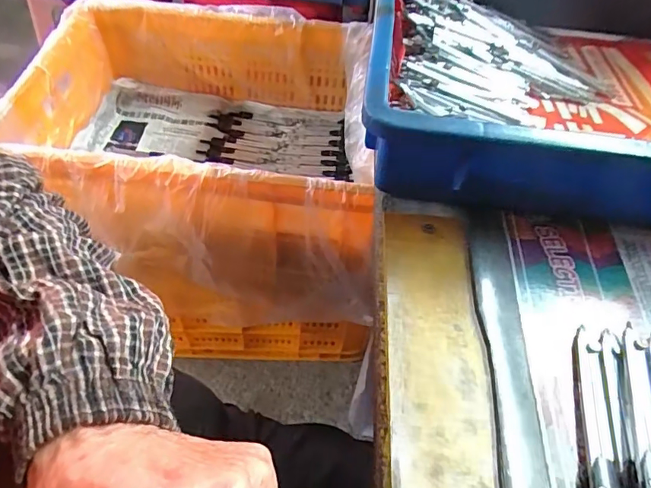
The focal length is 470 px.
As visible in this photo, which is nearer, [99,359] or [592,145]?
[99,359]

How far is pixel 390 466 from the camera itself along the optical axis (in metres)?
0.23

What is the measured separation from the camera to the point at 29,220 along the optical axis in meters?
0.27

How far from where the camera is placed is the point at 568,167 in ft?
0.94

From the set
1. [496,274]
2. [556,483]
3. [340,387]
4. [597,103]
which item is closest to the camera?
[556,483]

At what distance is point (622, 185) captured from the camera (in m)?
0.30

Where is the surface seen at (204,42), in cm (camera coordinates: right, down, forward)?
(-19.2, -32.0, 73.5)

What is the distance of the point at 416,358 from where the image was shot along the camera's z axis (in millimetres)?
266

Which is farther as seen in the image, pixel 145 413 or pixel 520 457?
pixel 520 457

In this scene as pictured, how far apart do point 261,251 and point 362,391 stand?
260mm

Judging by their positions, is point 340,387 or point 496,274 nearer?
point 496,274

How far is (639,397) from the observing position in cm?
24.9

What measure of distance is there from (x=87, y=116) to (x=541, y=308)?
0.67 meters

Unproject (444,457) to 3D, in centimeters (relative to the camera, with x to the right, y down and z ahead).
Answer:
(5.8, 10.5, 23.5)

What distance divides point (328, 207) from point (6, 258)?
33.8 cm

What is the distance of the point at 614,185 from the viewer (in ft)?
0.98

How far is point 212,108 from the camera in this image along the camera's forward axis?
80.4 centimetres

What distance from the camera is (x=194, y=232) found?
536 mm

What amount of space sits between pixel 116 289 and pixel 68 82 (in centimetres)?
52.9

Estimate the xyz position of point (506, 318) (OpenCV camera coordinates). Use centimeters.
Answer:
(10.7, 4.4, 28.6)

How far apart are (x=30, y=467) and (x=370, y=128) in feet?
0.76

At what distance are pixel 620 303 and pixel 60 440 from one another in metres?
0.31

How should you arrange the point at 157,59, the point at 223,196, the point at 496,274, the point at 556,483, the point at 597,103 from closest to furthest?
the point at 556,483
the point at 496,274
the point at 597,103
the point at 223,196
the point at 157,59
